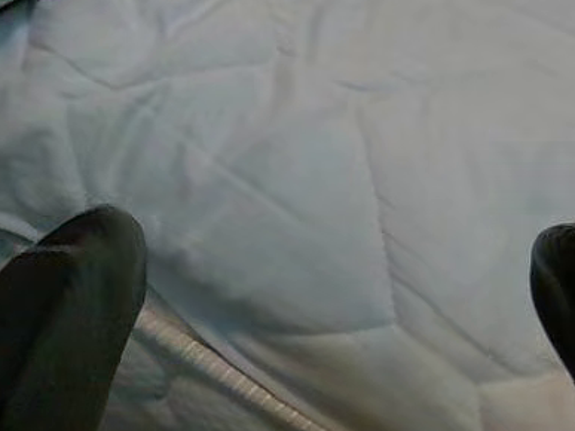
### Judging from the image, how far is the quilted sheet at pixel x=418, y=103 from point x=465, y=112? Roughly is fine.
20 millimeters.

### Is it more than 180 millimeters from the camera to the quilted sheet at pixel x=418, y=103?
Yes.

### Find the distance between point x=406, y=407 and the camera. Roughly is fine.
227 millimeters.

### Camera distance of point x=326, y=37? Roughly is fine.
251 millimeters.

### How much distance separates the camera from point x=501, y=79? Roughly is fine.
250 millimeters.

